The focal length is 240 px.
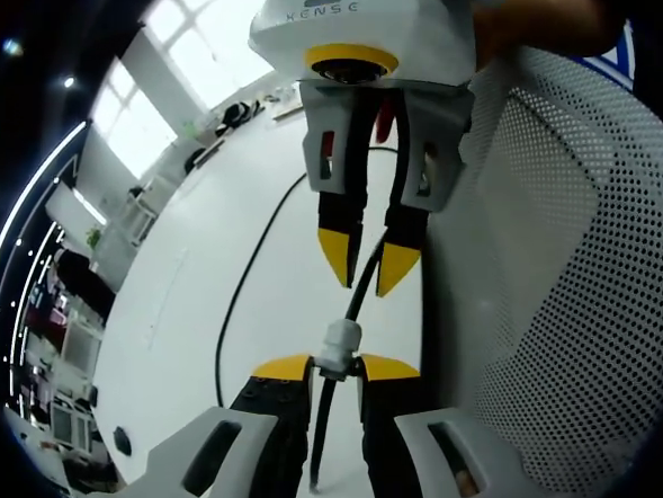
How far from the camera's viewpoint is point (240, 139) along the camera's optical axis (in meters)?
1.006

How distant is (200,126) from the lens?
2.129 meters

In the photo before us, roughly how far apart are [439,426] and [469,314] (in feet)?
0.607

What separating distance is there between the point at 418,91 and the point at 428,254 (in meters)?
0.217

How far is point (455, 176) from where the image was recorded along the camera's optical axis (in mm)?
94

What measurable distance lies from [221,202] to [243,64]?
2218 millimetres

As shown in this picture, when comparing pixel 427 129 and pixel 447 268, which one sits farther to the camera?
pixel 447 268

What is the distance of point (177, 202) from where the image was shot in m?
0.914

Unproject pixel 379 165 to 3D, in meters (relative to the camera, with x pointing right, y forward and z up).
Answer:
(0.086, 0.402, 0.150)

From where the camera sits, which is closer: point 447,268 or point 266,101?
point 447,268

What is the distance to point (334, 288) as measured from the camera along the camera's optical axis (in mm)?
293

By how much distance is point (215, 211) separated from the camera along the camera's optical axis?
0.607 meters

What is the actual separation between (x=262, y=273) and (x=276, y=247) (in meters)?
0.050

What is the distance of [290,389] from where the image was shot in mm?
77

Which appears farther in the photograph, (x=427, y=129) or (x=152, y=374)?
(x=152, y=374)

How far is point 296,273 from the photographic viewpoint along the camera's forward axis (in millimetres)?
338

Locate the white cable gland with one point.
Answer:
(337,345)

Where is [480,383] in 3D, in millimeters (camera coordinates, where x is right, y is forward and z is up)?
(135, 160, -123)
